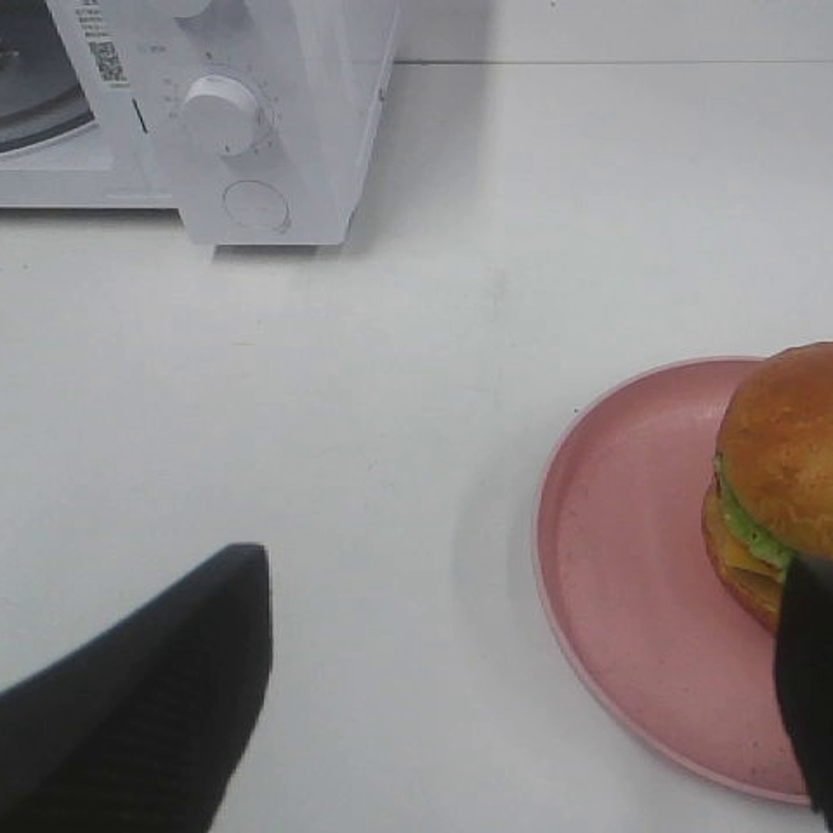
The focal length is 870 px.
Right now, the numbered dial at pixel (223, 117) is 384 millimeters from the gripper tips.
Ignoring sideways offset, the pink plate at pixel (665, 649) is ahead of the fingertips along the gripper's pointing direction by 195 millimeters.
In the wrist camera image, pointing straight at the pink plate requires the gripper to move down.
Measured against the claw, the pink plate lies right.
